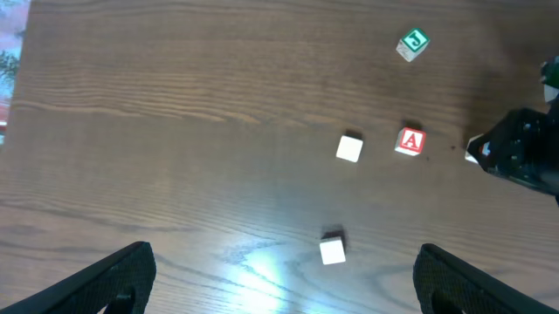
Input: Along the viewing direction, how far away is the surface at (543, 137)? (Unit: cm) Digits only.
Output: 25.5
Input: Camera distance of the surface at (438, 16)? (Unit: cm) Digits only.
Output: 43.2
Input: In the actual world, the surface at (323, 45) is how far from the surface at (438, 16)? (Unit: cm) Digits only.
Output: 17.9
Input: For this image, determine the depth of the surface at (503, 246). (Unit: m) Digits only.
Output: 0.383
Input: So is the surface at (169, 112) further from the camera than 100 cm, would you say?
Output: no
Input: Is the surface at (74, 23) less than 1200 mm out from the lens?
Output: yes
